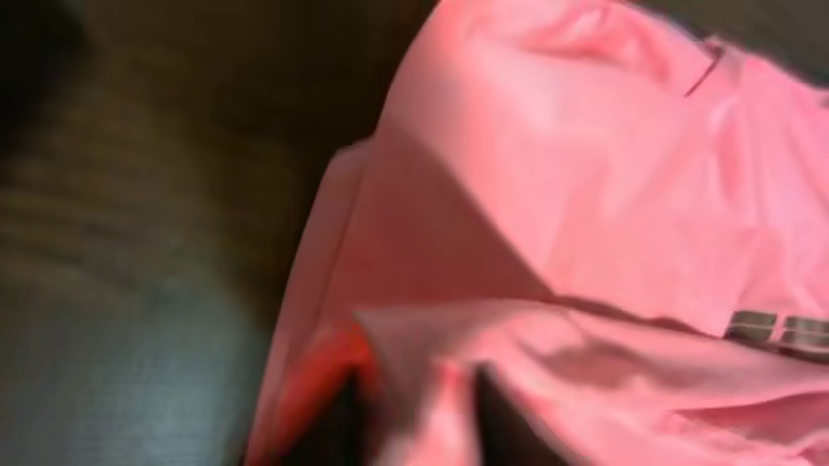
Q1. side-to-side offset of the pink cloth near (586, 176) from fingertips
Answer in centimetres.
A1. right by 8.5 cm

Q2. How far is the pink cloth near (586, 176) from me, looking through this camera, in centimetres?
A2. about 21.1 cm

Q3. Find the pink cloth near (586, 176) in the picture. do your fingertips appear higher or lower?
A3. lower

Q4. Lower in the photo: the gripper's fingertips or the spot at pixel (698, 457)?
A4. the spot at pixel (698, 457)

